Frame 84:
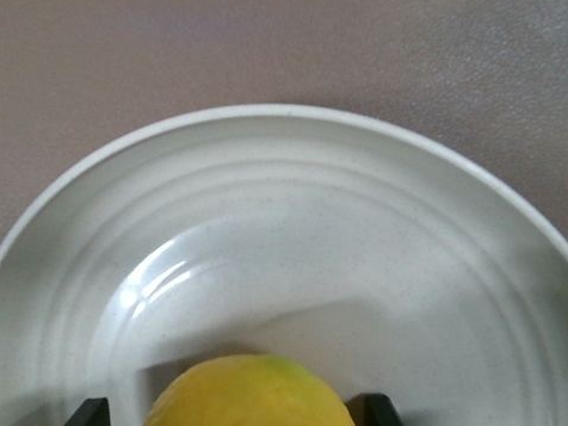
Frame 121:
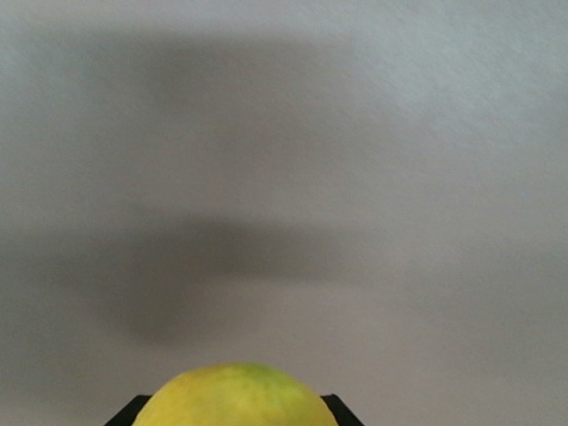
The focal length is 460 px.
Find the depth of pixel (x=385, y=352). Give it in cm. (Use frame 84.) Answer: 14.0
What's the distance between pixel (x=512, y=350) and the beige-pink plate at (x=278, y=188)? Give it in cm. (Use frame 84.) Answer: 8.2
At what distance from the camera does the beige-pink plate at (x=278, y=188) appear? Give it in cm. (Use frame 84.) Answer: 13.6
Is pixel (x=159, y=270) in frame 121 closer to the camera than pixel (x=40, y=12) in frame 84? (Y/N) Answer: N
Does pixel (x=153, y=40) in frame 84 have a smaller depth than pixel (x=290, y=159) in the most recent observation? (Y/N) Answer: Y
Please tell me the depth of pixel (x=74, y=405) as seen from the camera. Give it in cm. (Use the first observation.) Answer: 15.3
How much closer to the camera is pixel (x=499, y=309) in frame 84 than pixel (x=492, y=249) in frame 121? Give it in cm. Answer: 12.9
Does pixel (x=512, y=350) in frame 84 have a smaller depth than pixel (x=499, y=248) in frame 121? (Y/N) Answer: Y
